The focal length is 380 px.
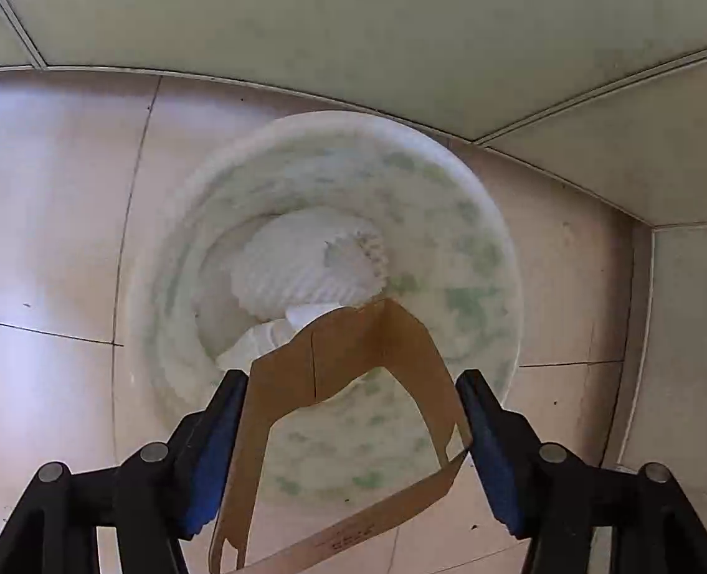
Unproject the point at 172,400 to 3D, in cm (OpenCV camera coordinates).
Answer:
(-12.7, 8.0, 23.9)

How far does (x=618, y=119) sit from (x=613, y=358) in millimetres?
320

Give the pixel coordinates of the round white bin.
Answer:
[479, 203]

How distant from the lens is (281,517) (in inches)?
11.22

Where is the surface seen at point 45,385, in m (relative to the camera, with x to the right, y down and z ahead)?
(-0.230, 0.075, 0.211)

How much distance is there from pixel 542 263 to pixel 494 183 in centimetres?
9.2

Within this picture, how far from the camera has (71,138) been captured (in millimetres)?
211

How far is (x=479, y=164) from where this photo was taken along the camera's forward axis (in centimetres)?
31.2

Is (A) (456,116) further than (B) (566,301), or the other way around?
(B) (566,301)

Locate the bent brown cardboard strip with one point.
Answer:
[355, 353]

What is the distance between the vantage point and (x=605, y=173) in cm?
30.2

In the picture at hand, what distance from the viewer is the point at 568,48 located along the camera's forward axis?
164 millimetres

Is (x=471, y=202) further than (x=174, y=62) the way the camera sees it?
No

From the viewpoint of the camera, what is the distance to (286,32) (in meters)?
0.20

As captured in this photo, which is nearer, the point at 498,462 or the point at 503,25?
the point at 498,462

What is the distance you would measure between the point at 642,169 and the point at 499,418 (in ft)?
1.09

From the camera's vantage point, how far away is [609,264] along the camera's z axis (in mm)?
387

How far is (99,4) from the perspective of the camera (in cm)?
14.4

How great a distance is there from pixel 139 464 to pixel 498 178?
0.34 metres
